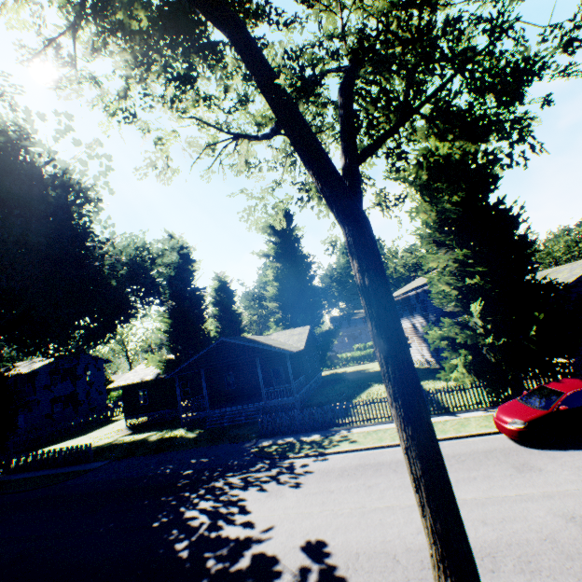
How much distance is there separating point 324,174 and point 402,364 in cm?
271

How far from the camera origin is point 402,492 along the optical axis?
29.7 ft

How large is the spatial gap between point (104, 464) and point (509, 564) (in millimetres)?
21067

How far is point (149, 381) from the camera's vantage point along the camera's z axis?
102ft

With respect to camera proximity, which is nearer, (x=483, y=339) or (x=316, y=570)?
(x=316, y=570)

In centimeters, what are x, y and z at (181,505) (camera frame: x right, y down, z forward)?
(-410, 803, 1114)

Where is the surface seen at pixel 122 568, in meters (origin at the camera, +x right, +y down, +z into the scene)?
(-4.60, 7.59, 8.12)

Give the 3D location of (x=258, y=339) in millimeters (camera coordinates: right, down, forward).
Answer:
(-2998, 4604, 27836)

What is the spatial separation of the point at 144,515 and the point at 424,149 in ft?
71.3

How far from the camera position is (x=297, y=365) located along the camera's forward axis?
28.3 meters

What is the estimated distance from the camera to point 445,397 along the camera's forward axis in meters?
15.6

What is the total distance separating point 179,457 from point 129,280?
21.7 m

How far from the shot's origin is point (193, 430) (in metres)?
23.5

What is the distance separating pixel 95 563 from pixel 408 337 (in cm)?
3215

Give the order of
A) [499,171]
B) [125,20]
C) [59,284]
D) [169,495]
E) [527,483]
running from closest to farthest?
1. [125,20]
2. [499,171]
3. [527,483]
4. [169,495]
5. [59,284]

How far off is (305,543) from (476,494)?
485 cm

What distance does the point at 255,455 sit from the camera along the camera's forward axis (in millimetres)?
14792

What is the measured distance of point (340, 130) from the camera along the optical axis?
5.06 m

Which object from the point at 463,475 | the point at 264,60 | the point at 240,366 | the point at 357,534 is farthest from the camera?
the point at 240,366

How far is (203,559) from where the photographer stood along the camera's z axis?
25.7ft

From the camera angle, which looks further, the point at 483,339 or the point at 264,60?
the point at 483,339

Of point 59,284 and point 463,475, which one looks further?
point 59,284

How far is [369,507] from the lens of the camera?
8631 millimetres
